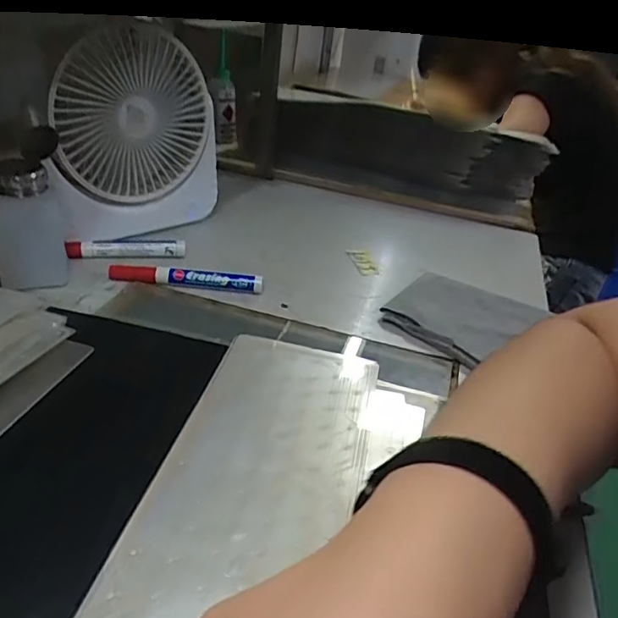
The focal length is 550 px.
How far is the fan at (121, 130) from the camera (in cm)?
54.1
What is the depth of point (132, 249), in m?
0.530
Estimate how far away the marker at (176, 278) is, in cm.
50.2
